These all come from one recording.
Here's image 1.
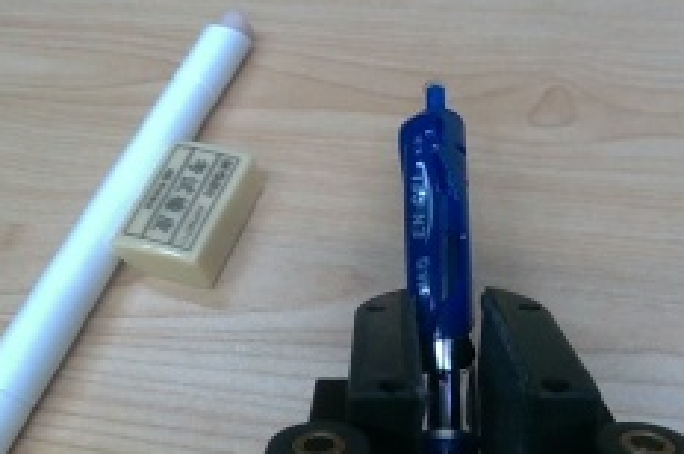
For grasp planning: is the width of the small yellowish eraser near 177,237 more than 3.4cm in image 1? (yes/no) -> No
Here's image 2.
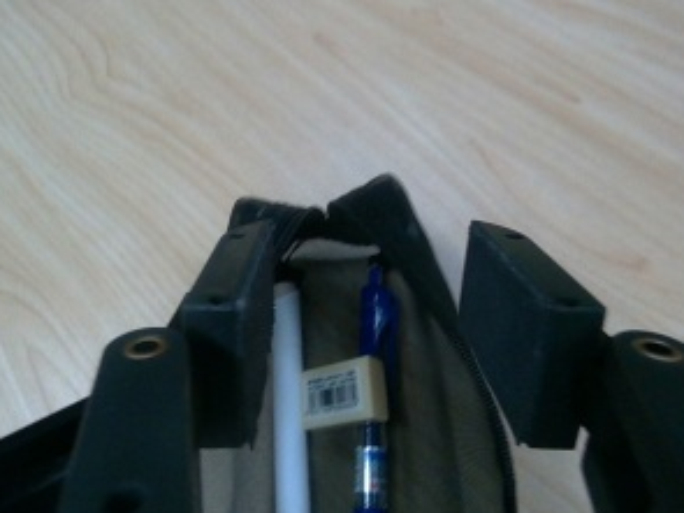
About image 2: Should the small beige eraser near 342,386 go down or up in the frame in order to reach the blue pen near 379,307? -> up
